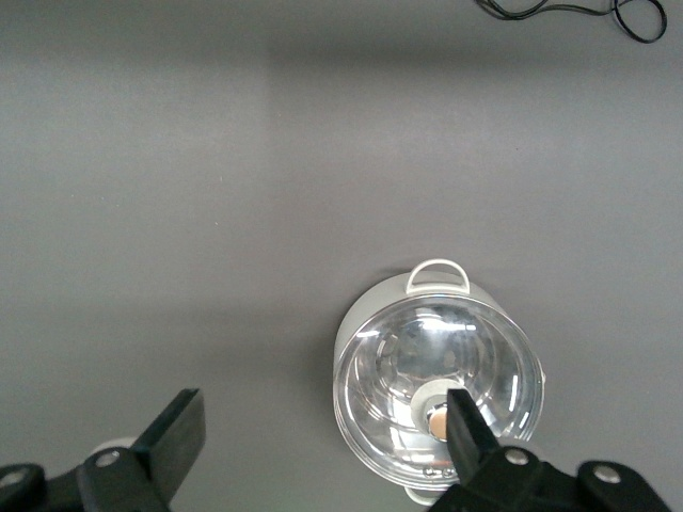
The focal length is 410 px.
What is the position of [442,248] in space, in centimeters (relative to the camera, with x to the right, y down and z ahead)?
(13.6, -1.3, 57.8)

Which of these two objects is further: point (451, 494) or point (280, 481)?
point (280, 481)

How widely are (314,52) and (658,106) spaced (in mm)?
462

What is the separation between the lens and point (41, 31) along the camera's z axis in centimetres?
53.9

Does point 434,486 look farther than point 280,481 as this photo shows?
No

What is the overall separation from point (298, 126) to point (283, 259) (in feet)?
0.60

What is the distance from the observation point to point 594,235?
0.57m

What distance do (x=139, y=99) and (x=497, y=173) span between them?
495 mm

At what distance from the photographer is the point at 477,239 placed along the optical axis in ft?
1.89

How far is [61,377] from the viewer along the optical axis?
0.61m

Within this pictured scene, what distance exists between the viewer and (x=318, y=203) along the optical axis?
0.57 meters

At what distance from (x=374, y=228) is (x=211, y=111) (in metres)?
0.27

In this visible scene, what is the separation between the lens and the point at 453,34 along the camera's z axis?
534mm

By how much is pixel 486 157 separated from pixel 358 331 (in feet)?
0.97

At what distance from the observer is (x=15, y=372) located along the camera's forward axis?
24.19 inches

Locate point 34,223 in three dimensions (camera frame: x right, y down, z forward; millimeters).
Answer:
(-439, -48, 579)

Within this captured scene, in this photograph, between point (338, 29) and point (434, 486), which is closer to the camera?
point (434, 486)

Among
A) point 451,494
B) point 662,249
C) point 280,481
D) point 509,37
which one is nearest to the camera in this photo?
point 451,494

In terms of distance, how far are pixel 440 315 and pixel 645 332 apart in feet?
1.01

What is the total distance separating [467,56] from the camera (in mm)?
538

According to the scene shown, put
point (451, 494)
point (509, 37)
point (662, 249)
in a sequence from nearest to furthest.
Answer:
point (451, 494), point (509, 37), point (662, 249)

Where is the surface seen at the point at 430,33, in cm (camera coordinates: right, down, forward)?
(11.2, -29.2, 53.4)

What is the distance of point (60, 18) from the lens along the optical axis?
0.54 metres
